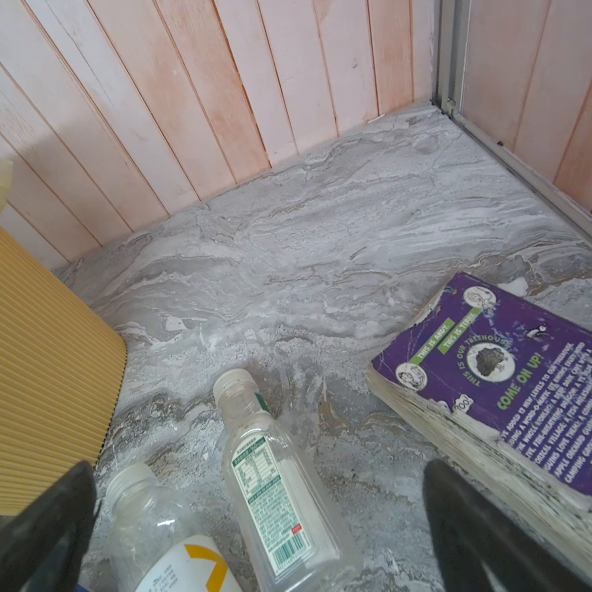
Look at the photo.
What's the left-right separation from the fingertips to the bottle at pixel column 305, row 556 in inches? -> I'd say 1.1 inches to the right.
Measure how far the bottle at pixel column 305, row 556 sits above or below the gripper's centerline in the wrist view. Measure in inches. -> Around 4.9 inches down, I think.
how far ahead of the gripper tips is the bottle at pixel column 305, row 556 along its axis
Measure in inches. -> Close to 1.7 inches.
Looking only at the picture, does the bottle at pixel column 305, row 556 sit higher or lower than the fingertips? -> In the picture, the bottle at pixel column 305, row 556 appears lower than the fingertips.
